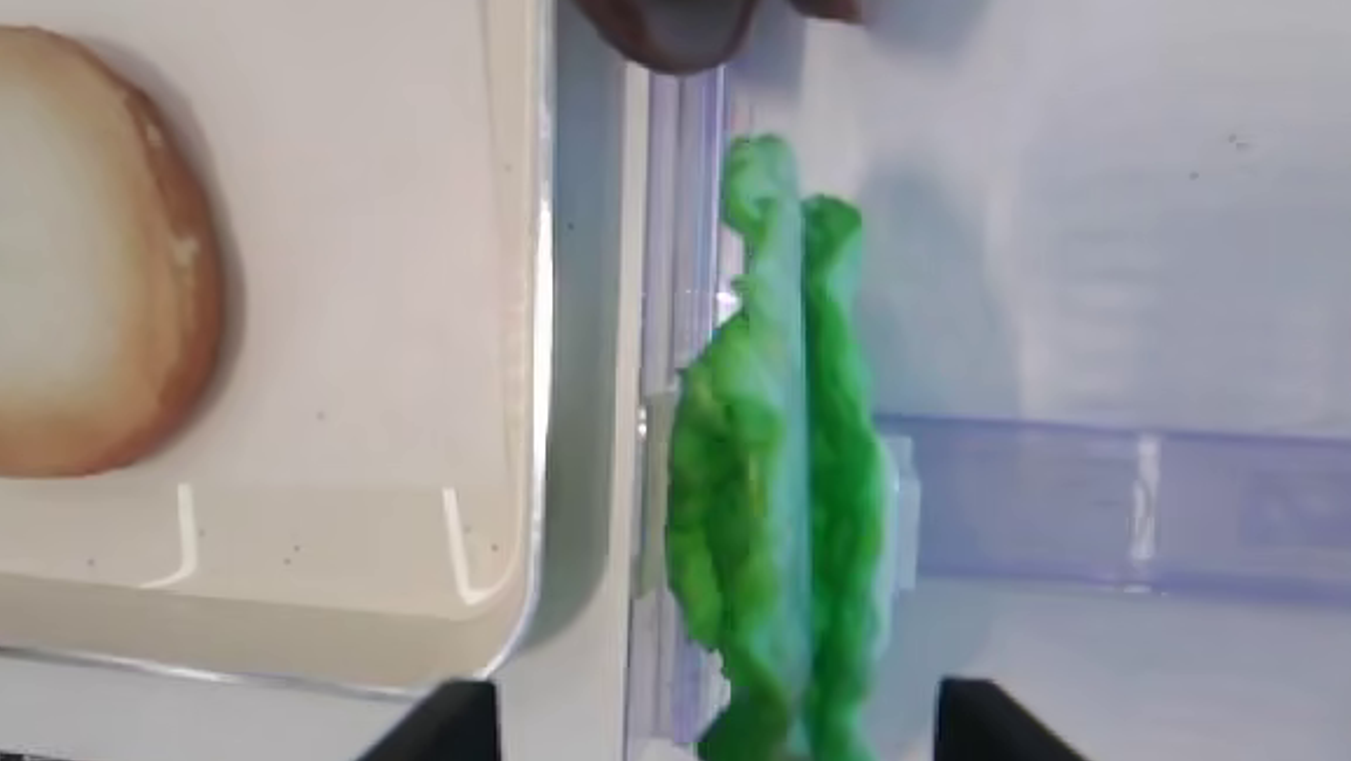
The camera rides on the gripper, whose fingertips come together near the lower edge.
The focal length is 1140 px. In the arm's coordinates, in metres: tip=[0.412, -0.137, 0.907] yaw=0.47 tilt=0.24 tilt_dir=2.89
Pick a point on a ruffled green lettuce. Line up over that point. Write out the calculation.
Ruffled green lettuce: at (783, 532)
Going straight down, the gripper lands at: (714, 752)
Error right in the picture ≈ 0.007 m
Error up in the picture ≈ 0.025 m
Picture right, in the arm's axes = (cos(yaw), sin(yaw)) = (cos(0.47), sin(0.47)) = (0.892, 0.453)
Picture up, in the arm's axes = (-sin(yaw), cos(yaw)) = (-0.453, 0.892)
Move = error right × picture right + error up × picture up = 0.007 × (0.892, 0.453) + 0.025 × (-0.453, 0.892) = (-0.005, 0.025) m
Target = tip + move = (0.412, -0.137) + (-0.005, 0.025) = (0.407, -0.112) m
Distance to move = √((-0.005)² + 0.025²) = 0.025 m
Lined up to begin with (within 0.02 m)? 0.025 ≥ 0.02, so no
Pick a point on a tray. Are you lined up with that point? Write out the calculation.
Tray: at (513, 345)
Going straight down, the gripper lands at: (714, 752)
Error right in the picture ≈ -0.067 m
Error up in the picture ≈ 0.033 m
Picture right, in the arm's axes = (cos(yaw), sin(yaw)) = (cos(0.47), sin(0.47)) = (0.892, 0.453)
Picture up, in the arm's axes = (-sin(yaw), cos(yaw)) = (-0.453, 0.892)
Move = error right × picture right + error up × picture up = -0.067 × (0.892, 0.453) + 0.033 × (-0.453, 0.892) = (-0.075, -0.001) m
Target = tip + move = (0.412, -0.137) + (-0.075, -0.001) = (0.337, -0.138) m
Distance to move = √((-0.075)² + (-0.001)²) = 0.075 m
Lined up (within 0.02 m)? 0.075 ≥ 0.02, so no
